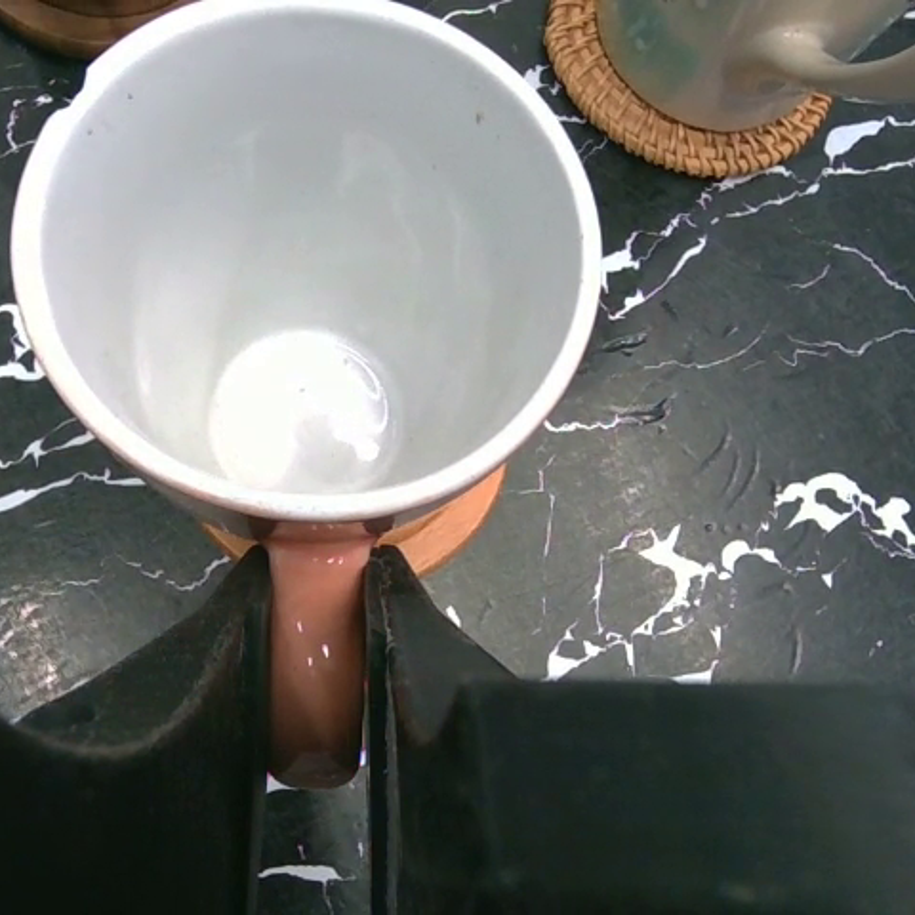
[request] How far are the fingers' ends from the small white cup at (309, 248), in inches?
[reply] About 2.3 inches straight-line.
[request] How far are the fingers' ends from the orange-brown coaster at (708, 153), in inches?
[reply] About 7.5 inches straight-line.
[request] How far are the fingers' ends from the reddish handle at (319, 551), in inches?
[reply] About 1.0 inches straight-line.
